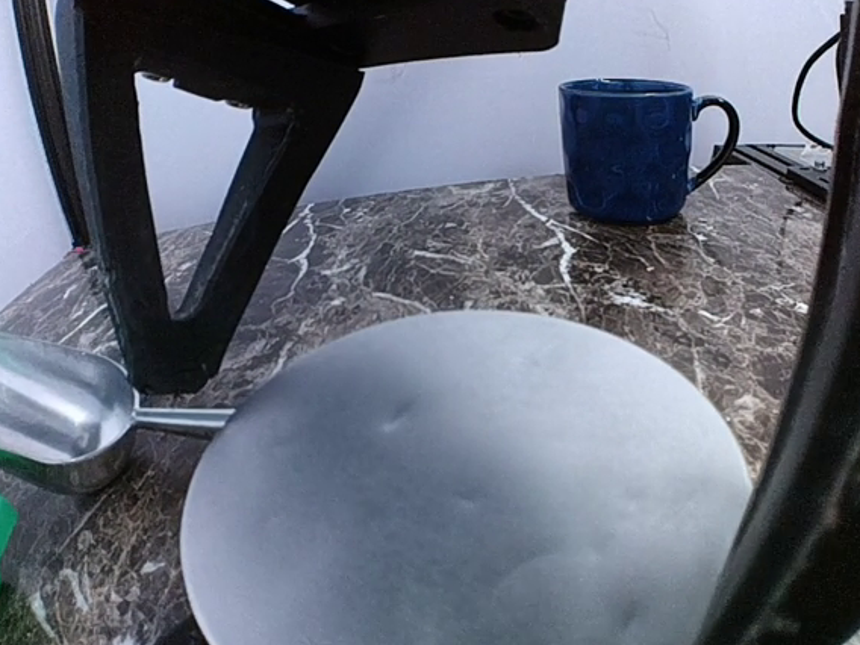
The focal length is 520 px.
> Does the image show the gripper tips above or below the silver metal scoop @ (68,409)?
Below.
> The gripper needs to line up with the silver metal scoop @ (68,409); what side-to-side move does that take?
Left 0.161 m.
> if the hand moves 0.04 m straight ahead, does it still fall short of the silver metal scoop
Yes.
